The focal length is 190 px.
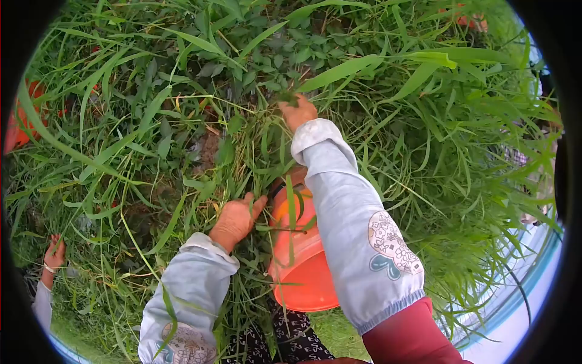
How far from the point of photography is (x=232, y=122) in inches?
10.81

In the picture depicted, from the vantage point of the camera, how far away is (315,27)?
30.6cm

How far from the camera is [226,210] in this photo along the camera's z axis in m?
0.39

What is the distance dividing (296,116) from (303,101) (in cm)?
4.6

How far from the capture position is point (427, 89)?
190 mm

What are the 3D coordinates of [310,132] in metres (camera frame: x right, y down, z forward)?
(0.039, -0.075, 0.284)

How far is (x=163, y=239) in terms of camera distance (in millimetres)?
220

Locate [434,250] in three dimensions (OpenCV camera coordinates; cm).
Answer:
(36.1, 16.9, 31.8)

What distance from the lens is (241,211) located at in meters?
0.39

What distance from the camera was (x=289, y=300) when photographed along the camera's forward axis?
0.40 m

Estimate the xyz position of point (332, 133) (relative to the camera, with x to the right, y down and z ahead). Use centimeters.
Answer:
(7.2, -7.3, 27.6)

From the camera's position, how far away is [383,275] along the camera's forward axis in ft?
0.48

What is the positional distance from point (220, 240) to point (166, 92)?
28.3cm

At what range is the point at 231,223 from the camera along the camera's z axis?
14.64 inches

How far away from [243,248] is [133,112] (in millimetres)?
400

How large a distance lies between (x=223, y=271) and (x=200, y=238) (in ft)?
0.24
